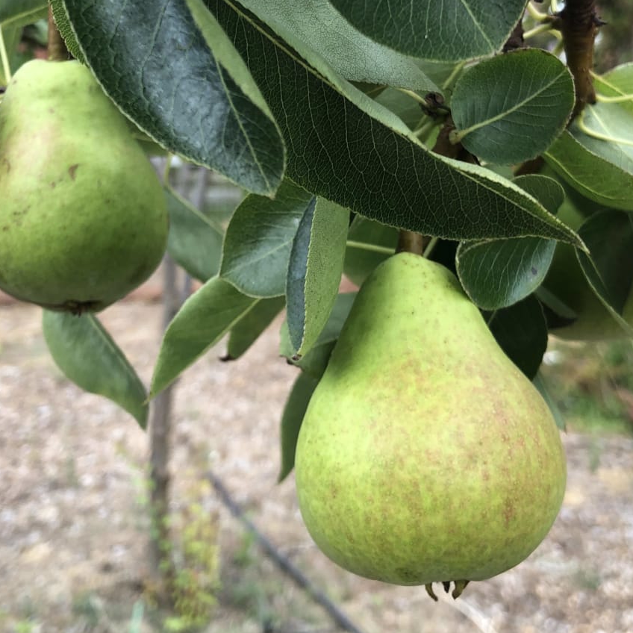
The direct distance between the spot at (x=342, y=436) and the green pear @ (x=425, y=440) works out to 0.024 m.
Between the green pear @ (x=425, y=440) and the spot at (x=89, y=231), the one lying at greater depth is the spot at (x=89, y=231).
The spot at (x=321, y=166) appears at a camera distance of 0.330 m.
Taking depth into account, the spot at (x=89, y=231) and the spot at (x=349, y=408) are 0.115 m apart.
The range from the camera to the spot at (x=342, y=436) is 0.388 m.
